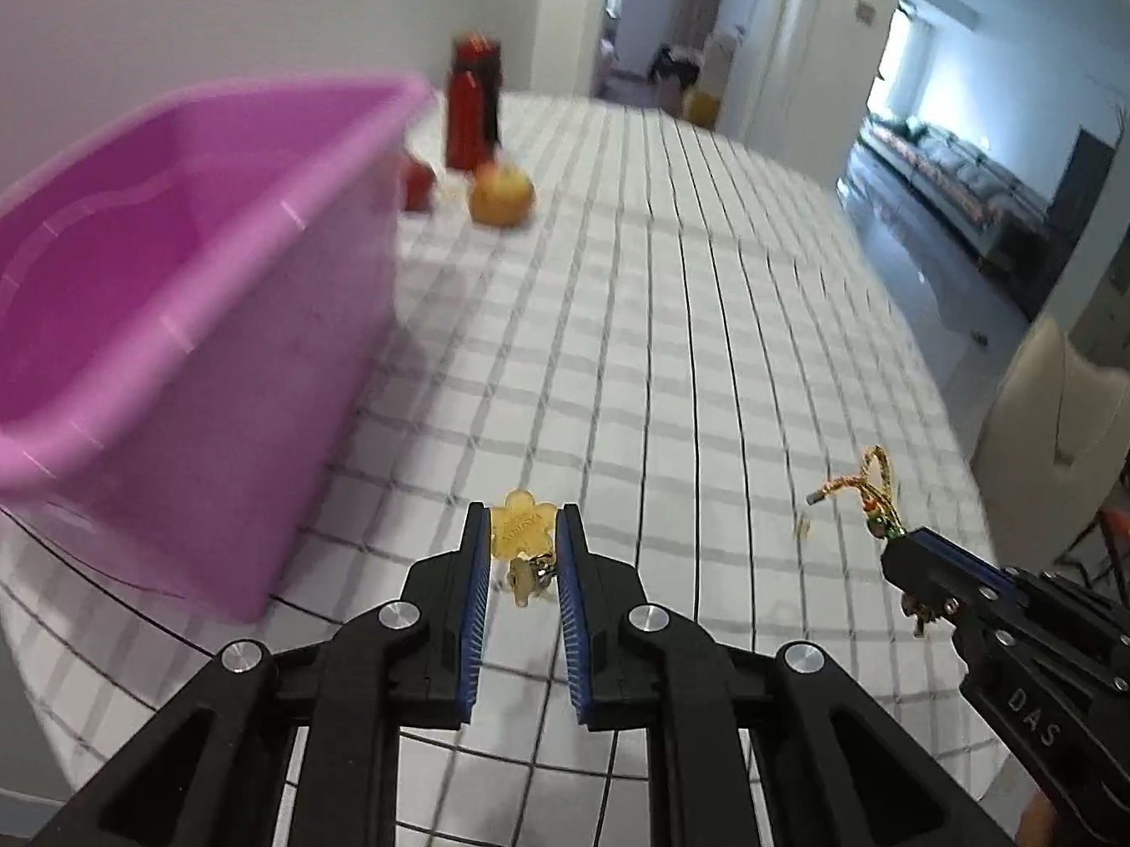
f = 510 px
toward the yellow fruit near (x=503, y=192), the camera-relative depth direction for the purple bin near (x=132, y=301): farther
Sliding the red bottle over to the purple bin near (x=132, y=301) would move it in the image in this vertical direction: down.
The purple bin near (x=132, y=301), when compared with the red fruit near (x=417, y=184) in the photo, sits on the left.
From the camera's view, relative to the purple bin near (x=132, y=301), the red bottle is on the right.
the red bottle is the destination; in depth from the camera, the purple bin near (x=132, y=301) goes farther
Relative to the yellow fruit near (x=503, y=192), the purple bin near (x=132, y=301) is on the left in the image.
